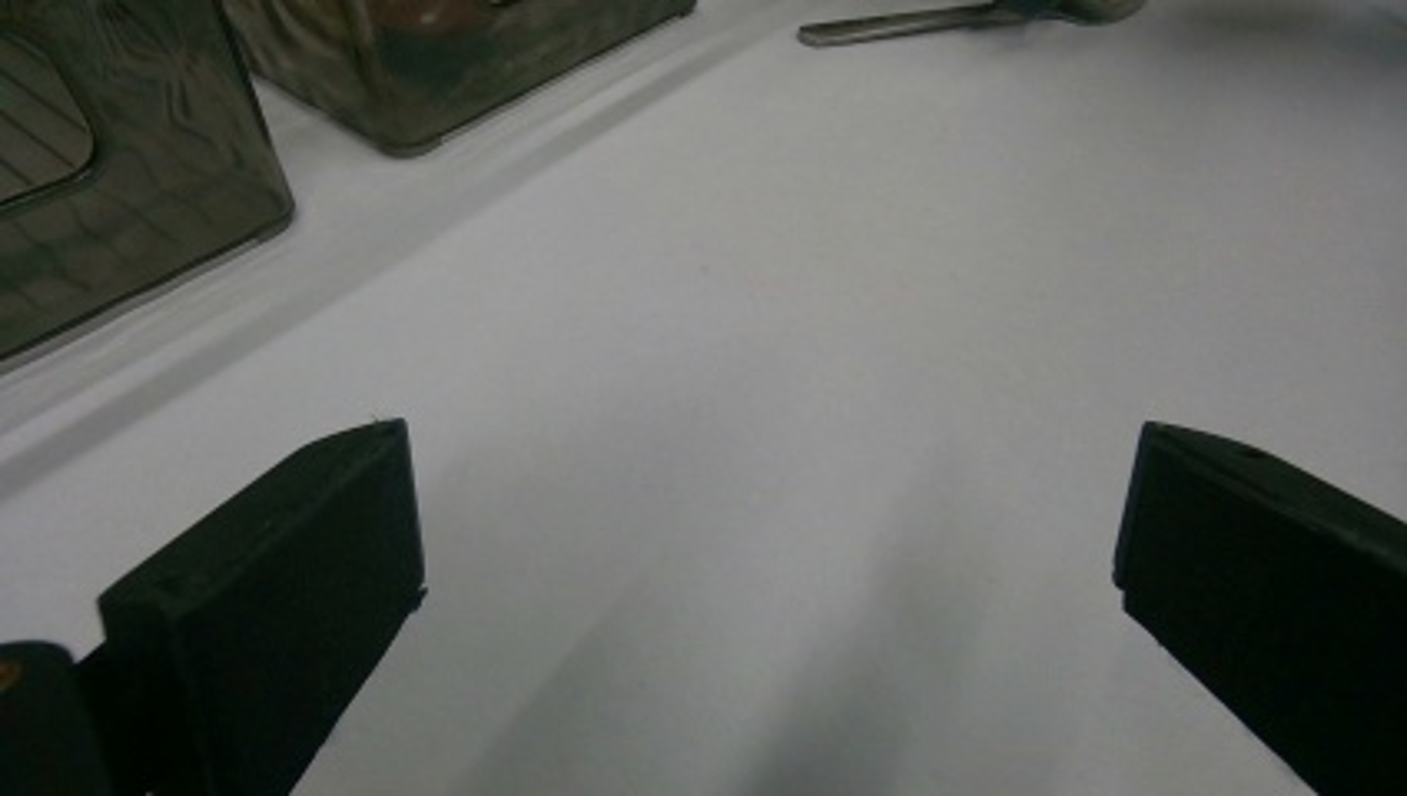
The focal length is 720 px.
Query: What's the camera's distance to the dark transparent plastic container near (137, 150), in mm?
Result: 149
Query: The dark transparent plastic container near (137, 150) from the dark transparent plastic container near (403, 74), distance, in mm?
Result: 69
